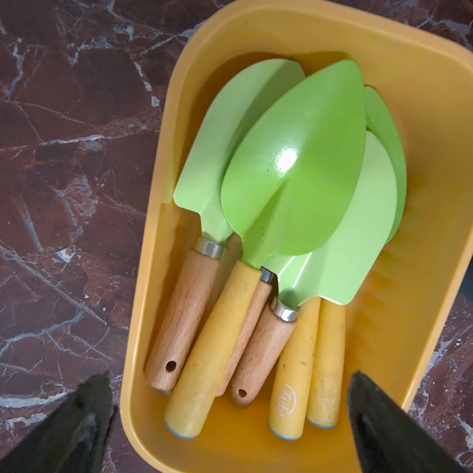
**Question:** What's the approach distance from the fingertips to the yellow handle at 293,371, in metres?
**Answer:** 0.063 m

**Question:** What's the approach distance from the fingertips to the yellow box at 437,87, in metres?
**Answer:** 0.091 m

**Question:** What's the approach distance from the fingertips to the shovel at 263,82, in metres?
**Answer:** 0.099 m

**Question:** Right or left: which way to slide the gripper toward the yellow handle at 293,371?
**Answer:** Right

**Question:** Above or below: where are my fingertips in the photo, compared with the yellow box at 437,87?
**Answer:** Below

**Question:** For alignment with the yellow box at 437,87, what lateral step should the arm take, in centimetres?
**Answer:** Right 10.4 cm

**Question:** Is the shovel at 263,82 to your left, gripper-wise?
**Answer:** No

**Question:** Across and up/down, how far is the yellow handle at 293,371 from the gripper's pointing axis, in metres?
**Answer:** Right 0.044 m, down 0.073 m

